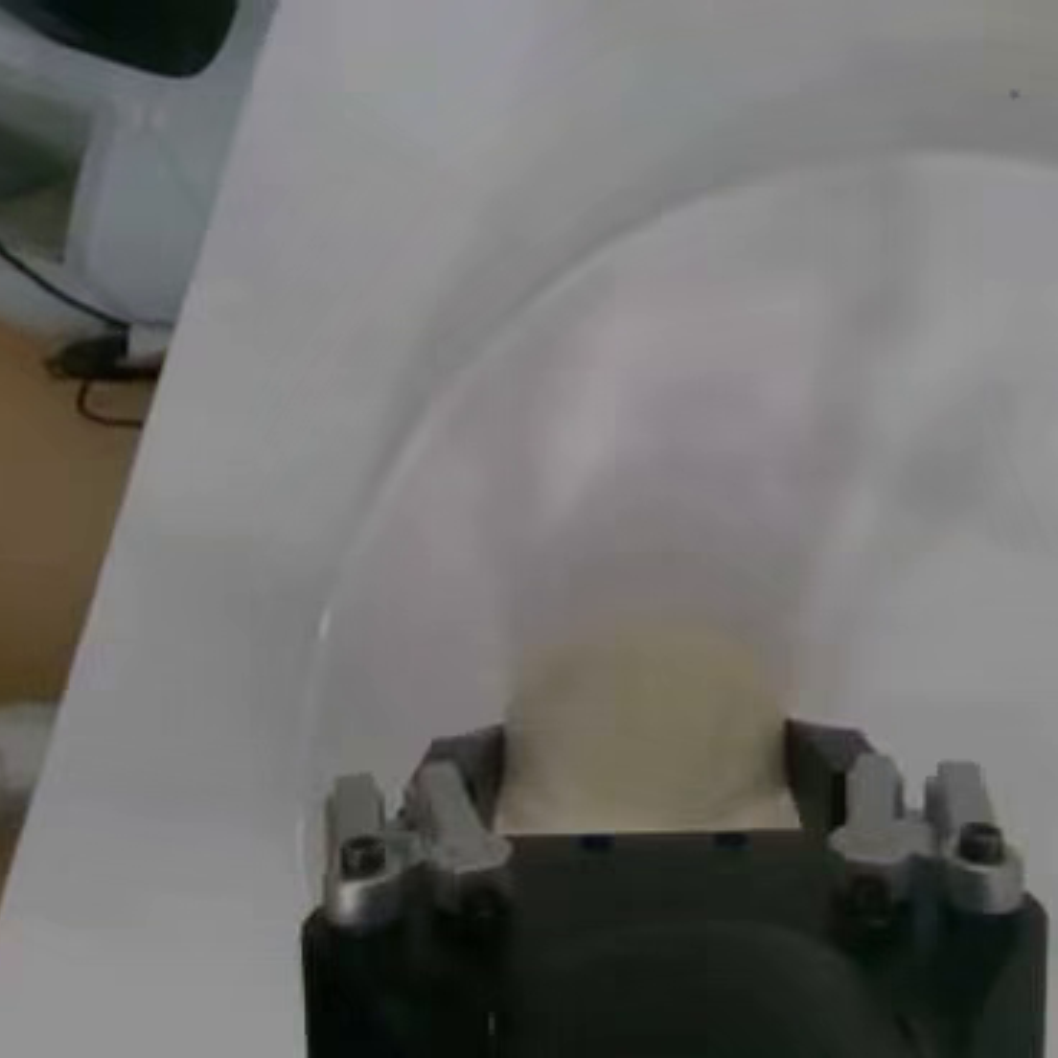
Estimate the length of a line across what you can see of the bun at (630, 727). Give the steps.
Real size ~ 6.7 cm
Endpoints: (507, 727), (783, 727)
Size in pixels = 783 - 507 = 276 px
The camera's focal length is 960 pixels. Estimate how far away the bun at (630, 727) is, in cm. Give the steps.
Distance = focal length * real size / size in pixels = 960 * 6.7 / 276 = 23.3 cm
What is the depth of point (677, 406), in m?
0.247
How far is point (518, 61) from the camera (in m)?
0.259
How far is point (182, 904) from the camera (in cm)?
25.6
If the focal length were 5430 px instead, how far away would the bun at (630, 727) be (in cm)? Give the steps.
Distance = focal length * real size / size in pixels = 5430 * 6.7 / 276 = 131.8 cm
